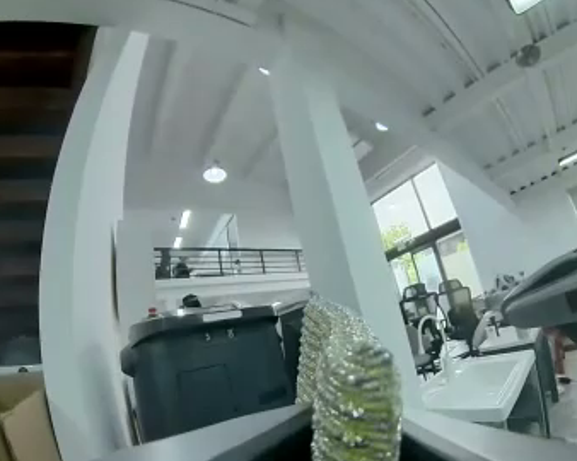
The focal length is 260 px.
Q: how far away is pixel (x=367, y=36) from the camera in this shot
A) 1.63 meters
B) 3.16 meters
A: A
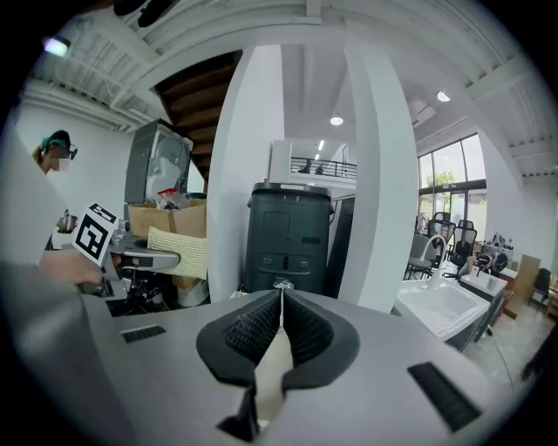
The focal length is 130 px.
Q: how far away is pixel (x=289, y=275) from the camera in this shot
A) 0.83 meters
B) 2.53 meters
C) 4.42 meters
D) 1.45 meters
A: A
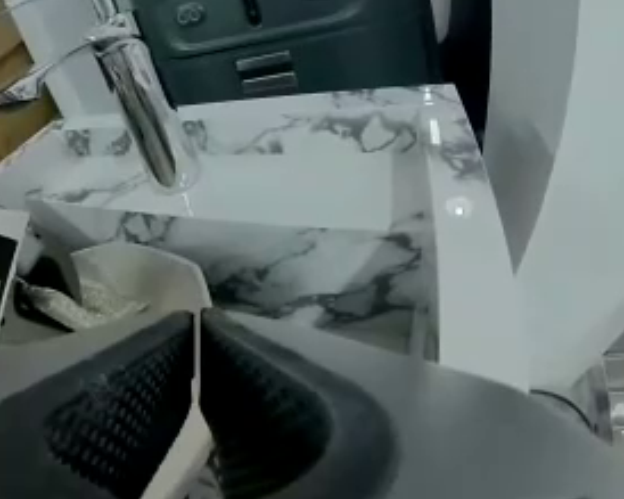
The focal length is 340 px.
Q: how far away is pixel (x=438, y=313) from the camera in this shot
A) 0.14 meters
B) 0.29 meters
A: A
